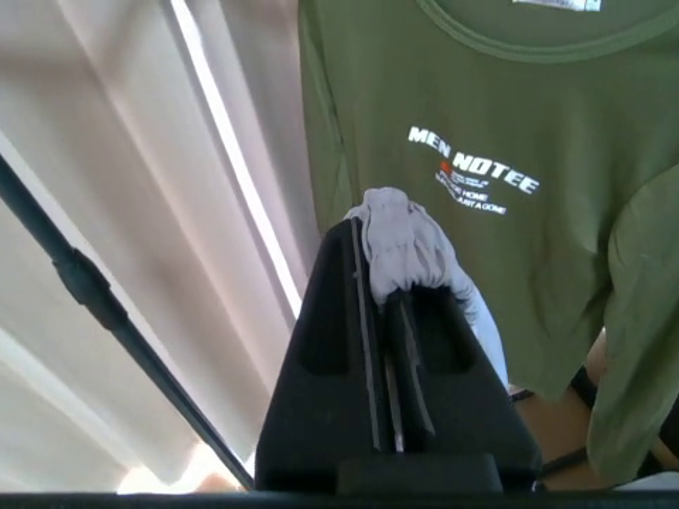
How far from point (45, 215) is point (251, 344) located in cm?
56.1

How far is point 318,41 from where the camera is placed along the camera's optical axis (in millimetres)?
511

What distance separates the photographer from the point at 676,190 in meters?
0.363

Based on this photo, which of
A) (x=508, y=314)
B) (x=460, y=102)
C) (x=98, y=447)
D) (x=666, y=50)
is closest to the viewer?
(x=666, y=50)

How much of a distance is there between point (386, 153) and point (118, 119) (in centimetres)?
32.9

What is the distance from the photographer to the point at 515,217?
1.604 feet

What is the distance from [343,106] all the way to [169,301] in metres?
0.418

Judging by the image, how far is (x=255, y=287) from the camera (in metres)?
0.752

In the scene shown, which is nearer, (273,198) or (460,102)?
(460,102)

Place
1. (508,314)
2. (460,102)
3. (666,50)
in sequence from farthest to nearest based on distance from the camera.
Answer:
(508,314)
(460,102)
(666,50)

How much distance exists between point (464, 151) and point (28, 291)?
620 millimetres

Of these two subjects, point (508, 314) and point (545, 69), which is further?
point (508, 314)

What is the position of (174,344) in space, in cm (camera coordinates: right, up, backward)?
(-28.2, -15.2, -77.2)

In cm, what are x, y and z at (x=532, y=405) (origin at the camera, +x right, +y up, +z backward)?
(43.8, -34.4, -105.5)

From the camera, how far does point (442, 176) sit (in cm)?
52.3

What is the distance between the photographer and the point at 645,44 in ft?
1.067

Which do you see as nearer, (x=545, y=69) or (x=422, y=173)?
(x=545, y=69)

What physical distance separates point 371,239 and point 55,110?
520mm

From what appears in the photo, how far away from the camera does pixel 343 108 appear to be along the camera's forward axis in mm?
544

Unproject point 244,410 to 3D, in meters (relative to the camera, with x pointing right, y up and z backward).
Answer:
(-0.213, -0.342, -1.002)

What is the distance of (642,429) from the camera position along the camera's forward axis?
0.572m

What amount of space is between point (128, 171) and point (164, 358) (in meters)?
0.333

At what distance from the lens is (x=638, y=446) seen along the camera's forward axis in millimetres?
607
